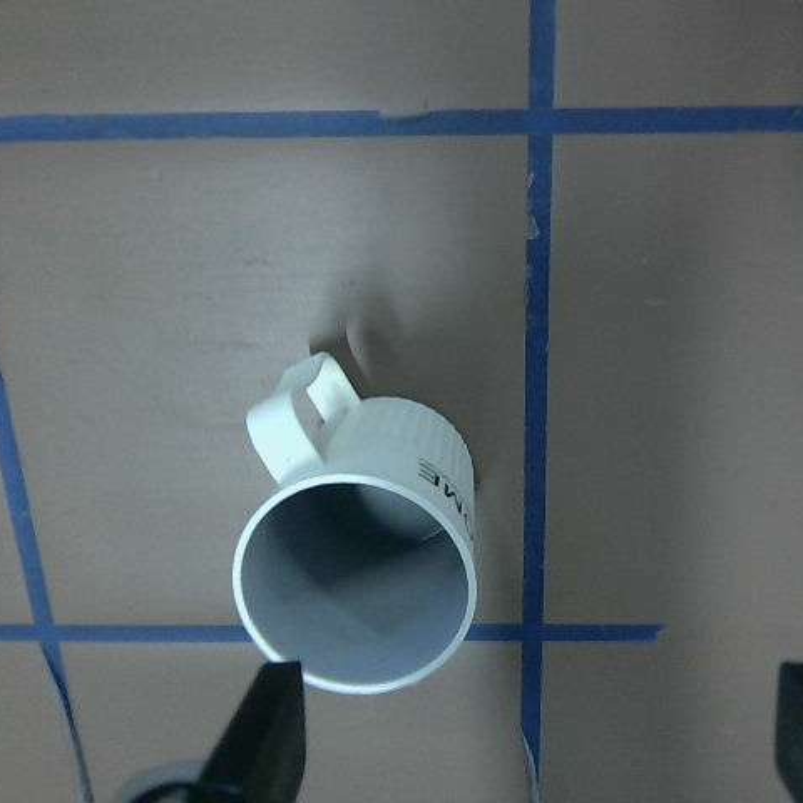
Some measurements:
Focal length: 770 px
Am I, at my fingertips, closer than 30 cm to the cup at (345, 601)? True or false?
Answer:
true
